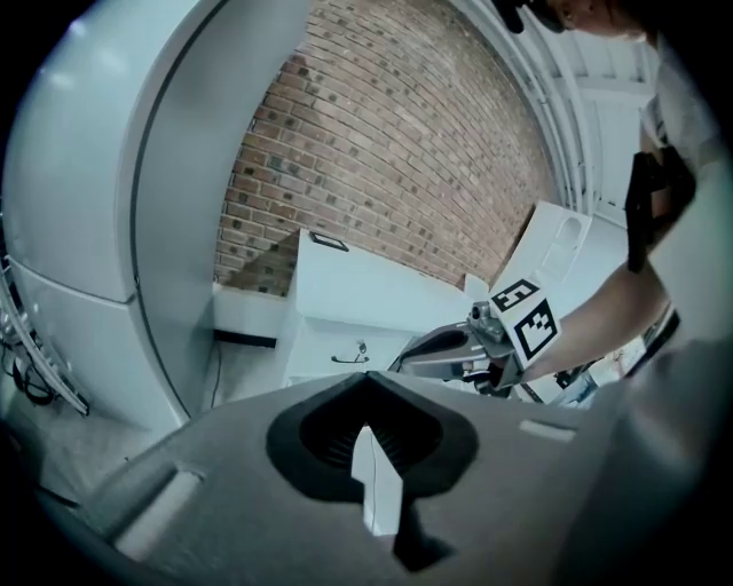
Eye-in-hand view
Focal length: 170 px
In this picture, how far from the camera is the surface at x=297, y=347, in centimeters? 36.5
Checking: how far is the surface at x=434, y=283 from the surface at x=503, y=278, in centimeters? 100.6
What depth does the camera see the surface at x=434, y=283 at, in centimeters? 103.3
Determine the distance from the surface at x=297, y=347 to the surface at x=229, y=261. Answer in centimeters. 62.0
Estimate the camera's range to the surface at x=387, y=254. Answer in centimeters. 95.7
